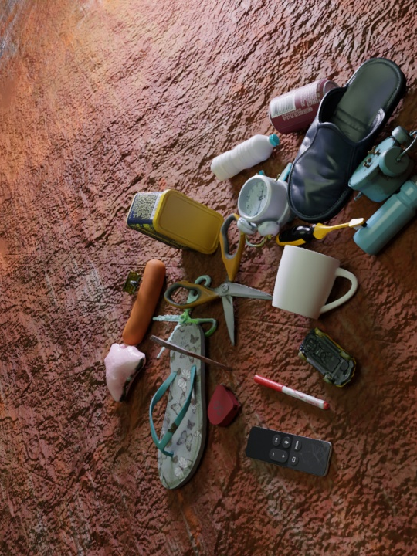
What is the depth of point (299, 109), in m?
1.10
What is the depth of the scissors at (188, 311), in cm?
122.3
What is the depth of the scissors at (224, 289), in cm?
116.5
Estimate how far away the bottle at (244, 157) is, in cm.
121.8
